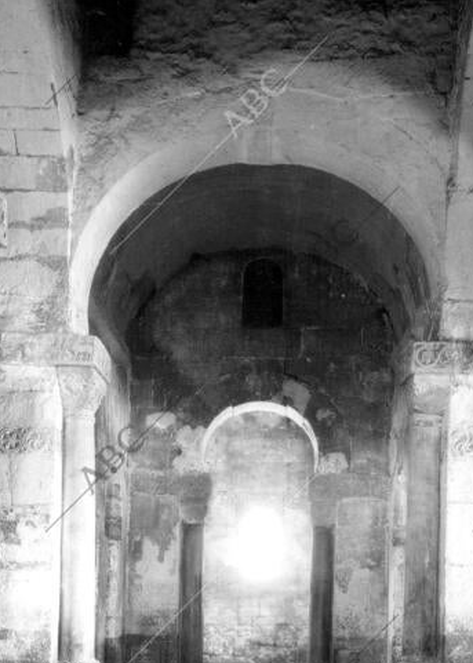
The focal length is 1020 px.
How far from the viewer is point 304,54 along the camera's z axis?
687 centimetres

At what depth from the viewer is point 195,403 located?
38.6ft

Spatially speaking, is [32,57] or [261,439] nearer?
[32,57]

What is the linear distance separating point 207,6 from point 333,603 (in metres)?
7.14

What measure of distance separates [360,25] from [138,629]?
24.4 feet

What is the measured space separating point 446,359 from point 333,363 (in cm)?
430

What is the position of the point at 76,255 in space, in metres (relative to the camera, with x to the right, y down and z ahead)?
(-1.11, -0.53, 7.08)

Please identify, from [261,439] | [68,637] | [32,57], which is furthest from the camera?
[261,439]

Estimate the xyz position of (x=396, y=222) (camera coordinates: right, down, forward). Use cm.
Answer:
(129, -88, 826)

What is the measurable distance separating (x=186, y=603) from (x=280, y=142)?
6.03 meters

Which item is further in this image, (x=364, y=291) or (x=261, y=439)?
(x=261, y=439)

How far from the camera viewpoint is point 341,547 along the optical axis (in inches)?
457

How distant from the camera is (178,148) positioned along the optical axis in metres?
7.23

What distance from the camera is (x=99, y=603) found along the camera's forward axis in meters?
10.6

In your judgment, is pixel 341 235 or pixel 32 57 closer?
pixel 32 57

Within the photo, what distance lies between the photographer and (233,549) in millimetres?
15457

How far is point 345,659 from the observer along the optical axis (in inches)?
453

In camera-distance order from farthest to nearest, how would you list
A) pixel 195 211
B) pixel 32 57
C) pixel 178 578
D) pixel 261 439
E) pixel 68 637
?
pixel 261 439 > pixel 178 578 > pixel 195 211 > pixel 68 637 > pixel 32 57

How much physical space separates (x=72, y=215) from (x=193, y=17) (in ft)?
5.18

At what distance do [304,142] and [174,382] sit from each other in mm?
4763

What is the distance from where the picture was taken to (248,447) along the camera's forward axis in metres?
15.5

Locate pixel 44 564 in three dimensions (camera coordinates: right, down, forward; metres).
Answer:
(-1.34, 1.63, 7.15)

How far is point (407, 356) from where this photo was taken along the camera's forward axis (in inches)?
311
